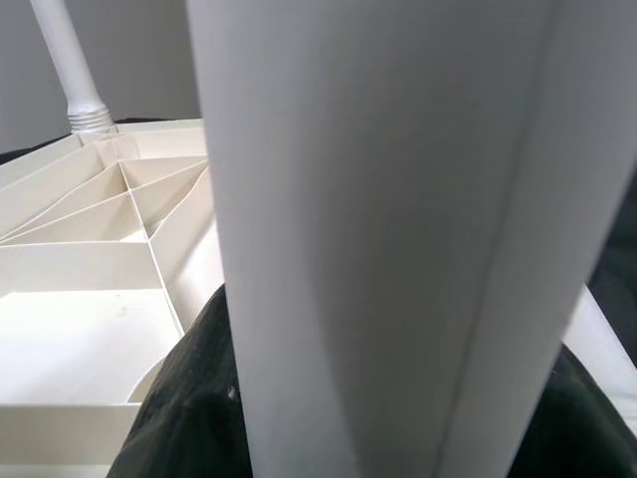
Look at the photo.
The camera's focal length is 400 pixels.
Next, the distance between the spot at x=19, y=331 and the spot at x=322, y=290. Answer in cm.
about 22.6 cm

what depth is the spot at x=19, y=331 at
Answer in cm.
about 21.1 cm

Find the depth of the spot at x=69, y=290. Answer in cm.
about 25.2 cm

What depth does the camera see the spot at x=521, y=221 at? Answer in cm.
about 4.9 cm

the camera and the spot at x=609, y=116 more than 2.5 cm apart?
yes

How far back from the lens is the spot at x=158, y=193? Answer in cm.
about 35.4 cm

